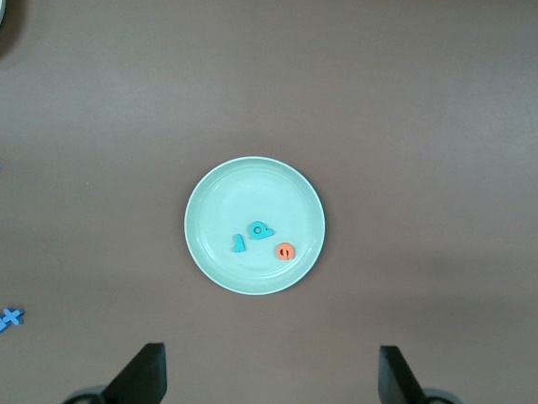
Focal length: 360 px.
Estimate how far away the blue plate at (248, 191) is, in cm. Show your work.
Actual span ≈ 19.7 cm
Edge pixels: (184, 225), (324, 225)
Apparent span = 324 − 184 = 140 px
Depth = focal length × actual span / apparent span = 360 × 19.7 / 140 = 50.7 cm
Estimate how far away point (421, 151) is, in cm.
52.3
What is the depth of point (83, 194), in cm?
53.0
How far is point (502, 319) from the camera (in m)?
0.562
